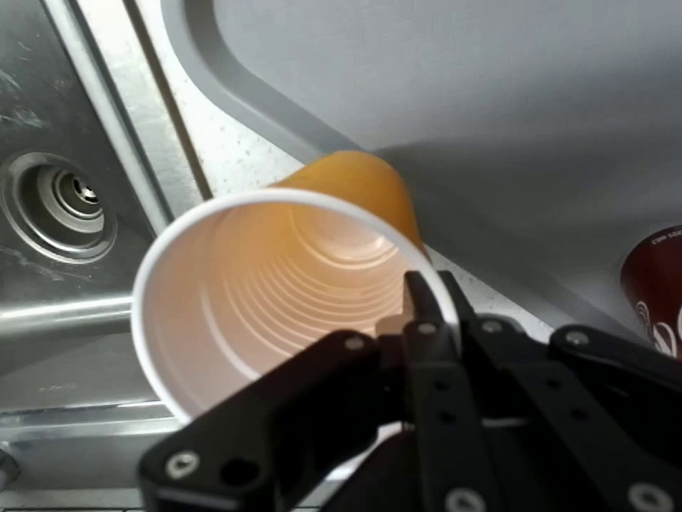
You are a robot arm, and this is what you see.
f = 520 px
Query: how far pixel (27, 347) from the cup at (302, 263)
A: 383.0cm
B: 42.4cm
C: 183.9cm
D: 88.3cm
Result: B
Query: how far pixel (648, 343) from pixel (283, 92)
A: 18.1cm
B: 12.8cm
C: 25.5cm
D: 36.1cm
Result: C
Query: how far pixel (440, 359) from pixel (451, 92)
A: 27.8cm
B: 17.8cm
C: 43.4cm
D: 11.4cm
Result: B
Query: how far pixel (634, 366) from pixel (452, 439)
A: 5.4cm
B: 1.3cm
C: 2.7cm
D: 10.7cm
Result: A
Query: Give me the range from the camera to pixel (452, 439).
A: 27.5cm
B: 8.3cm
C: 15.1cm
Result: B
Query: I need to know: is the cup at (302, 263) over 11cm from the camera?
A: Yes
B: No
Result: A
